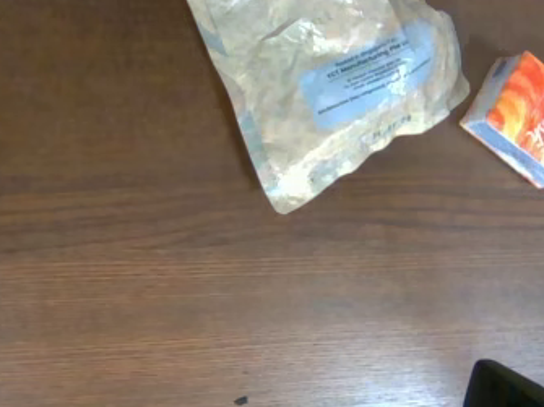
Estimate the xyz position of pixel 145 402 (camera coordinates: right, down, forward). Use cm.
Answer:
(-7.6, 11.9, 30.6)

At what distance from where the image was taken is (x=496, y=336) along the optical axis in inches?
14.55

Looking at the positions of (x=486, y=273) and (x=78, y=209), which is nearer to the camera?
(x=78, y=209)

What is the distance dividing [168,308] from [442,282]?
178mm

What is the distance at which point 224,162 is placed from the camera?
0.310m

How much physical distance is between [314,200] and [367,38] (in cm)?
9.8

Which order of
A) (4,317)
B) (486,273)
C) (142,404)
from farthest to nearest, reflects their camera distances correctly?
(486,273), (142,404), (4,317)

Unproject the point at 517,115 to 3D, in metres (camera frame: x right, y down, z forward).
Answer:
(0.142, -0.051, 0.326)

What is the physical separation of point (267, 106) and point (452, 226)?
14.9cm

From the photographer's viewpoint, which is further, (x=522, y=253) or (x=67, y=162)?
(x=522, y=253)

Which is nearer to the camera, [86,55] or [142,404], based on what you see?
[86,55]

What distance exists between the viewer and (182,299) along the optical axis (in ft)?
1.010

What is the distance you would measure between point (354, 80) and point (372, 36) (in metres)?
0.026

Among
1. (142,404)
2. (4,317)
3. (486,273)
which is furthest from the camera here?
(486,273)

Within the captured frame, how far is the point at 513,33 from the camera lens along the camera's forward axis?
358 millimetres

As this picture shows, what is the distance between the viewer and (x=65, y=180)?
0.285 meters

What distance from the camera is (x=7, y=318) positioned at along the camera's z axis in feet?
0.920

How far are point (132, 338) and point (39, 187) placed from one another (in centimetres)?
10.2

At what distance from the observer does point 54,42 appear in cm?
27.9

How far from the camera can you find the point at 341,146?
281 mm

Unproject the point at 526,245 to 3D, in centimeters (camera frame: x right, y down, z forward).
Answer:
(16.8, 2.8, 37.1)

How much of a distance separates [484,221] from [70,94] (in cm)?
27.1

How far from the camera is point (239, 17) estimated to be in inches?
11.46
